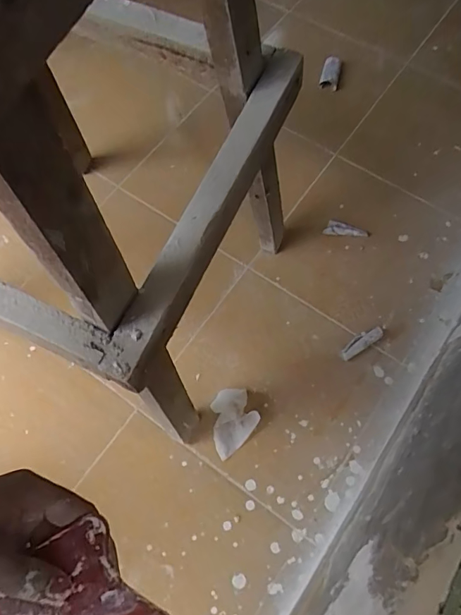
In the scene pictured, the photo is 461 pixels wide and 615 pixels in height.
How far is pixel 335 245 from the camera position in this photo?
41.29 inches

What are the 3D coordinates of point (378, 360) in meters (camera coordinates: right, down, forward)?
(0.313, 0.111, 0.948)

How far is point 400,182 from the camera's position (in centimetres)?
111.0

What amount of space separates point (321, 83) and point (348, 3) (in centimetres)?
31.2

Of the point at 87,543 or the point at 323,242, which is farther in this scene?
the point at 323,242

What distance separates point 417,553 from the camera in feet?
1.601

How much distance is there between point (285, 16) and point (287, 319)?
922 millimetres

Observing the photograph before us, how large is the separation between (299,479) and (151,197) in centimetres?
78.8

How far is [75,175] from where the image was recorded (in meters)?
0.348

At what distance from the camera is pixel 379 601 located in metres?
0.499

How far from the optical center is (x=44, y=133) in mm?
286

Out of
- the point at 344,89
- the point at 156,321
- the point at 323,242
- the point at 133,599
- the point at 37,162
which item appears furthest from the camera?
the point at 344,89

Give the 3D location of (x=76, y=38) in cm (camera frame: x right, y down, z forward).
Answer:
(-23.3, -40.7, 67.7)

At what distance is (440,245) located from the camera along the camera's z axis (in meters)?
1.043

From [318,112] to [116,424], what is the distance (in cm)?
98.3

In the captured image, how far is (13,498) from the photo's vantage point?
0.848 ft

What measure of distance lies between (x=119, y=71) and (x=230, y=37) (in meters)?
0.365

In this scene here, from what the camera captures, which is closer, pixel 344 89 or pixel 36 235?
pixel 36 235

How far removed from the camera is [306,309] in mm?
991

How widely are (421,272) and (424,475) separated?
532mm

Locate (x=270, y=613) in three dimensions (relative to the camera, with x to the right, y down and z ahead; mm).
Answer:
(69, 531, 777)

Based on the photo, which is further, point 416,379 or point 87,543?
point 416,379

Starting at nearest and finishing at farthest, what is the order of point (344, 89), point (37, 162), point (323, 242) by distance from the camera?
point (37, 162) < point (323, 242) < point (344, 89)
